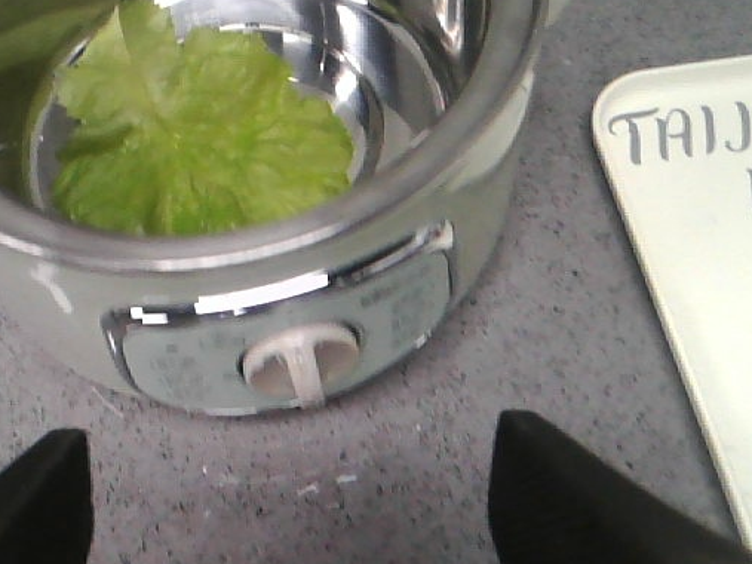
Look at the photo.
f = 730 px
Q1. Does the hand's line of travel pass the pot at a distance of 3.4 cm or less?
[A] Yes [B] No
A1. A

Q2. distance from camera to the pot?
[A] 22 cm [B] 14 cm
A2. A

